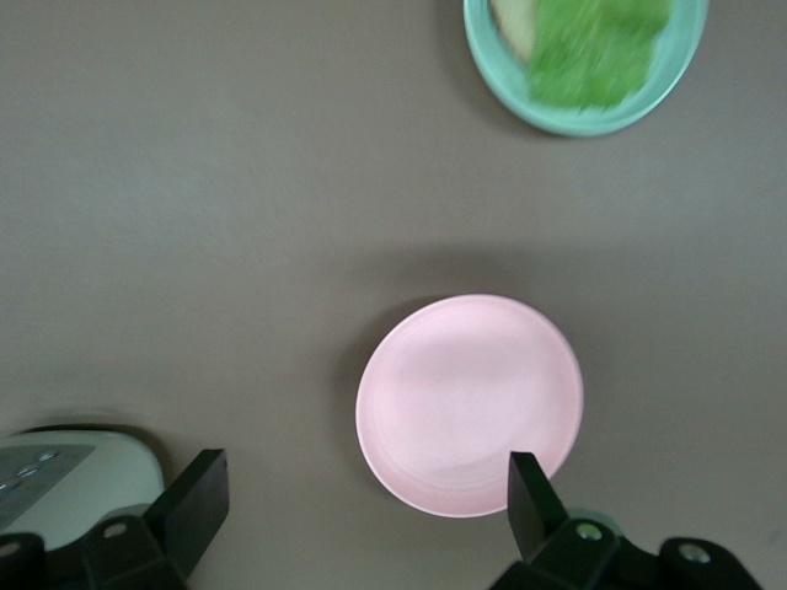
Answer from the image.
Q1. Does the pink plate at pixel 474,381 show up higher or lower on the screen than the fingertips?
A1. higher

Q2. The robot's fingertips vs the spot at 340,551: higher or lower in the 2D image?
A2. higher

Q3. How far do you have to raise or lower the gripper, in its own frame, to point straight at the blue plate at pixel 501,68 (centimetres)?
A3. 23.0 centimetres up

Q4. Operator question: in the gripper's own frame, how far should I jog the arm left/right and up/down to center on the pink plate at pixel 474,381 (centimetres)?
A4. 7.8 centimetres to the right / 3.3 centimetres down

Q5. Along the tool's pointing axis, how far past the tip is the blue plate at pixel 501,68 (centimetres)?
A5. approximately 24.0 centimetres

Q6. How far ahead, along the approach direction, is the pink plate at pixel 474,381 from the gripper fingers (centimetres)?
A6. approximately 26.0 centimetres

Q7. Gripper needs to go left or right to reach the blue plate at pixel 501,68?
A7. right

